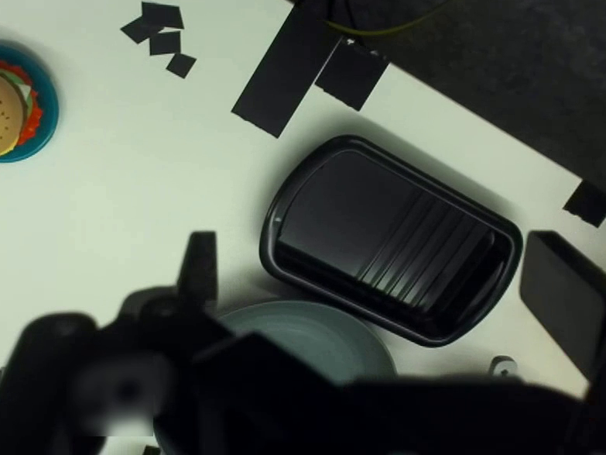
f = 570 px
Planning a pinch grasp on the black grill pan: how wide is it? No need to be exact. Spell it out.
six inches
how long is the black grill pan actually, not in the image
No need to be exact. Spell it out.
nine inches
If I'm looking through this camera, how far away is the white table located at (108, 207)? No need to be exact. Spell it out.
twenty-one inches
